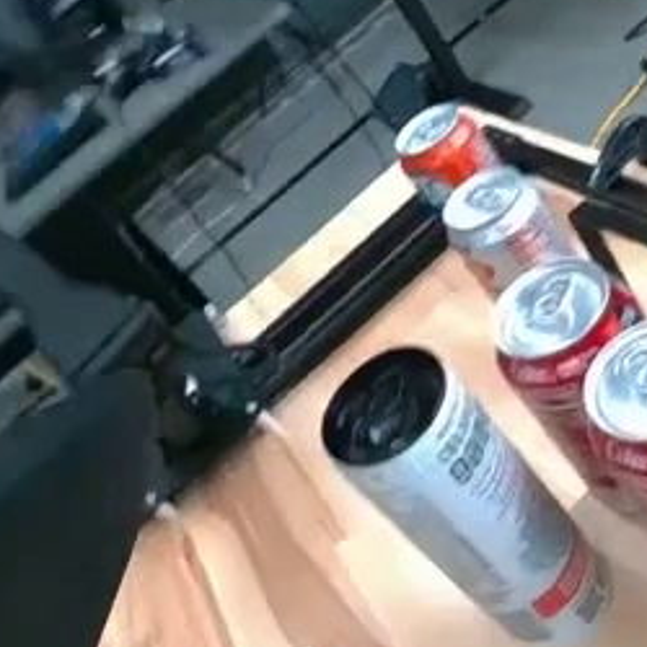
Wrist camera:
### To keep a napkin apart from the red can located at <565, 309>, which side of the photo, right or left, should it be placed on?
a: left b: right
a

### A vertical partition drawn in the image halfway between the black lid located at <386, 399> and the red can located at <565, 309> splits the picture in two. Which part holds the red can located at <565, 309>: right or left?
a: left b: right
b

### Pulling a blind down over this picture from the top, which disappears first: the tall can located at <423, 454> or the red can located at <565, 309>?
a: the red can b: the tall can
a

